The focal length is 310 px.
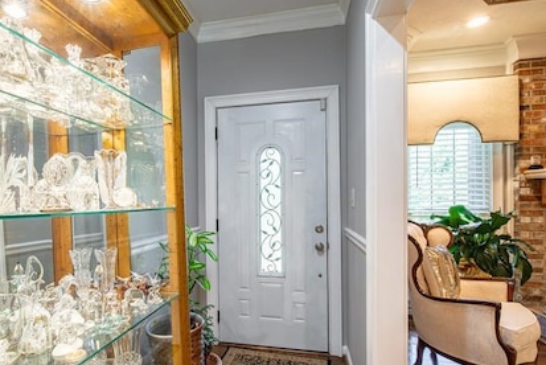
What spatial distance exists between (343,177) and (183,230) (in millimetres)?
1605

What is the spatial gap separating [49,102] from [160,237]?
25.1 inches

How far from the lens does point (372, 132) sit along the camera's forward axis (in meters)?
1.52

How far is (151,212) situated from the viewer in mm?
1235

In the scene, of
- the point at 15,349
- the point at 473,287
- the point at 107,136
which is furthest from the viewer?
the point at 473,287

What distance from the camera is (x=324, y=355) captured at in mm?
2450

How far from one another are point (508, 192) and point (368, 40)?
8.66ft

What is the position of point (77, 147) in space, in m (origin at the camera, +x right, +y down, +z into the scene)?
(-0.76, -0.13, 1.13)

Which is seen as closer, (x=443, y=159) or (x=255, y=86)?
(x=255, y=86)

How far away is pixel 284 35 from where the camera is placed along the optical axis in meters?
2.66

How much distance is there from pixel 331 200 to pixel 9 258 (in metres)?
2.10

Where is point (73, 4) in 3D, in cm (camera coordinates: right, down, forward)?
(-74, -64, 110)

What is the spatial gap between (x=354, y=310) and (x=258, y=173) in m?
1.30

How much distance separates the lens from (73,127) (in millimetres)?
1101

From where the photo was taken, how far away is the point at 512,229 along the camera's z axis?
3.22 meters

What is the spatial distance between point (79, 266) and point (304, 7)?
2458 millimetres

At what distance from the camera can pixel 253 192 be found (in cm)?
266

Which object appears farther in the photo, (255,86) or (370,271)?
(255,86)

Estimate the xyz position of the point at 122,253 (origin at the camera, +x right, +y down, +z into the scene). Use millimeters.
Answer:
(-660, 311, 1253)

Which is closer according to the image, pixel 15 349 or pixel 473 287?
pixel 15 349

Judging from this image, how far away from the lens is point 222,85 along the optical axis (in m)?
2.71

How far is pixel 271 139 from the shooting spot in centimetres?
265

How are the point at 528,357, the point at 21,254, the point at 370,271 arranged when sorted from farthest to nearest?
the point at 528,357 > the point at 370,271 > the point at 21,254
